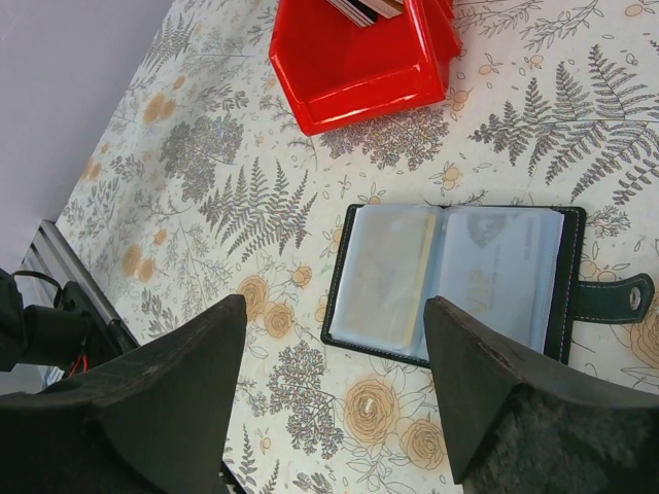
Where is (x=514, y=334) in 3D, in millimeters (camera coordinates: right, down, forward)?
(99, 47, 236)

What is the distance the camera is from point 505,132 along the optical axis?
0.285 m

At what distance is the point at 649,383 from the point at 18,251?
2.721 ft

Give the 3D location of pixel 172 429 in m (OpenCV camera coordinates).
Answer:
(-0.030, 0.035, 0.084)

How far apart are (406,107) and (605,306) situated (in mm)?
175

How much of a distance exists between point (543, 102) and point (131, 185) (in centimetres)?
48.8

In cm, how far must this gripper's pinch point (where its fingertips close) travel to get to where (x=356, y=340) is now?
15.3

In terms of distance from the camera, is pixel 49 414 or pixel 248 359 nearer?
pixel 49 414

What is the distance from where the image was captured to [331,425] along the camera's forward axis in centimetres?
29.6

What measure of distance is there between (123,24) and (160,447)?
77.0cm

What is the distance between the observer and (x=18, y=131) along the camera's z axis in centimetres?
65.5

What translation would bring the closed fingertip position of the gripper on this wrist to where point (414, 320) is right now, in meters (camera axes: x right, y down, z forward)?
(0.051, 0.025, 0.124)

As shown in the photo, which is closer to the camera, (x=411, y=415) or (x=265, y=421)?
(x=411, y=415)

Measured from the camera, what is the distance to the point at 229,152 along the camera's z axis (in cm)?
46.4

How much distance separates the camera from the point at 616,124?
246 millimetres

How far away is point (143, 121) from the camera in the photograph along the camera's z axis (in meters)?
0.611

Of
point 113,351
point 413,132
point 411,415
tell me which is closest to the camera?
point 411,415

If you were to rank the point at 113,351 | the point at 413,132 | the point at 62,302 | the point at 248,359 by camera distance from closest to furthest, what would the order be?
the point at 413,132, the point at 248,359, the point at 113,351, the point at 62,302

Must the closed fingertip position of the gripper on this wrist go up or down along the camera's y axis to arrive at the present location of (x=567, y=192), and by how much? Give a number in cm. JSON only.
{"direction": "up", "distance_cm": 5.1}

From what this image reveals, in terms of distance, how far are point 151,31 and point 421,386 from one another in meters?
0.705

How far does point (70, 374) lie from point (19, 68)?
437mm

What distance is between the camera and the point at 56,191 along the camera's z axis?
2.351 feet

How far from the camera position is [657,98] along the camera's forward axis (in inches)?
9.35

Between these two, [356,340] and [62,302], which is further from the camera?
[62,302]

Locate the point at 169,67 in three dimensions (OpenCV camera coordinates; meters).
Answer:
(-0.220, -0.247, 0.616)

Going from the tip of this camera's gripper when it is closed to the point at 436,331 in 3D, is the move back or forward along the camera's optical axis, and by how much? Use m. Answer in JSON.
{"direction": "back", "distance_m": 0.019}

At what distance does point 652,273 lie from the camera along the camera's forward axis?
8.47 inches
